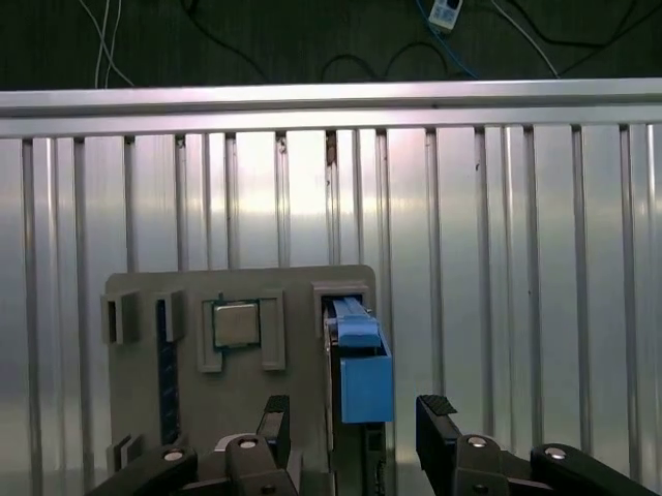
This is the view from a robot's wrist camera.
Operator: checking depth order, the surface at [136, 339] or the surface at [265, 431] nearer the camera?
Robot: The surface at [265, 431]
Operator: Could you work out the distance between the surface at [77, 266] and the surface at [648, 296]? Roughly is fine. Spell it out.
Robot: Eighteen inches
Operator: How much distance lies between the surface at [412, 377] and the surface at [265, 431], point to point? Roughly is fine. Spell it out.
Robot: Nine inches
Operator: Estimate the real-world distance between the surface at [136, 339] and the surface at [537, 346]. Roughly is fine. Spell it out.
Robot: Thirteen inches
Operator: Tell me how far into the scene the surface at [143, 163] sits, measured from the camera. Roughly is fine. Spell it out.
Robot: Thirteen inches
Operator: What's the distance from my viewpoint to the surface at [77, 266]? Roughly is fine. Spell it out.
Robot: Thirteen inches
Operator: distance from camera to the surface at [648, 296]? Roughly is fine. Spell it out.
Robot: Thirteen inches
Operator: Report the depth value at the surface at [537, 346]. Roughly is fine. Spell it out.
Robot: Thirteen inches
